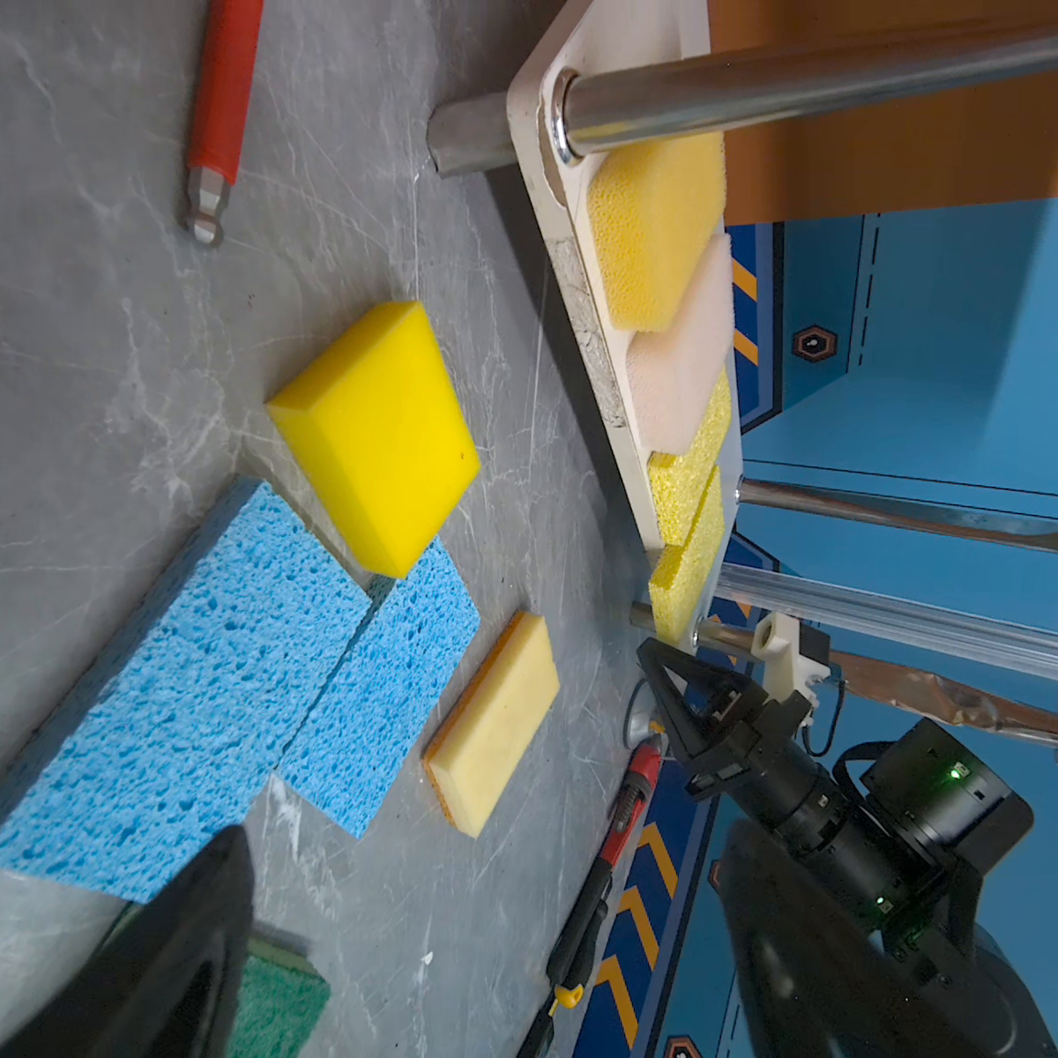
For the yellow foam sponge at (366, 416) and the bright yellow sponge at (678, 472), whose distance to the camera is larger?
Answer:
The bright yellow sponge is more distant.
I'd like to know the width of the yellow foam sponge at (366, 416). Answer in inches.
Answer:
Around 2.8 in across.
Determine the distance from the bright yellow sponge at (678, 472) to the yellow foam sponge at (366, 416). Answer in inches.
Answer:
Roughly 9.1 in in a straight line.
